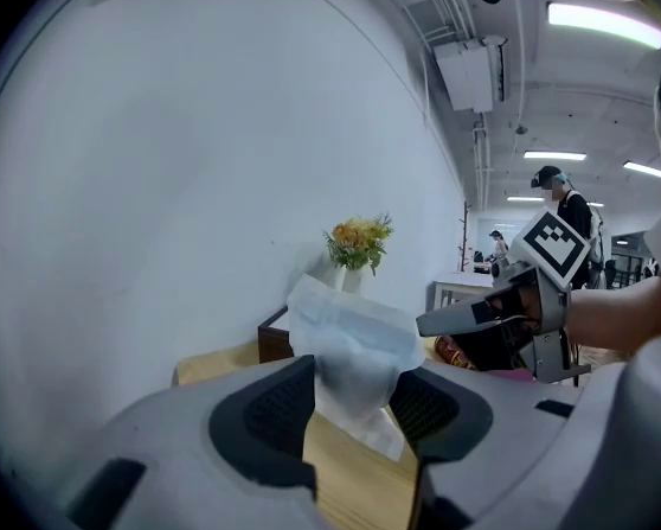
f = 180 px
est. distance the surface at (419, 235) to the surface at (513, 268) (meters) = 1.02
nearer item, the surface at (212, 320) vs the surface at (416, 266) = surface at (212, 320)
Euclidean distance the surface at (416, 266) to the surface at (212, 320) (meters) = 1.09
viewer distance to the surface at (513, 268) (meters) = 0.14
closer to camera (the surface at (207, 311) vs the surface at (409, 409)) = surface at (409, 409)
